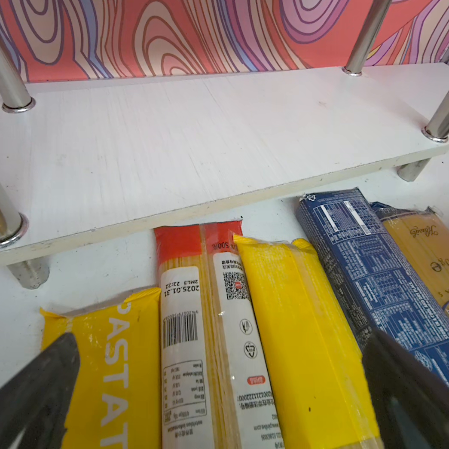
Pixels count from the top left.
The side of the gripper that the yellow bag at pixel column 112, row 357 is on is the left.
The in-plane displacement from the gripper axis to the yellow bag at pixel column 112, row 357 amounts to 7.0 centimeters to the left and 9.7 centimeters down.
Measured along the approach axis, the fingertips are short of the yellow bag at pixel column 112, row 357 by 6.5 centimeters.
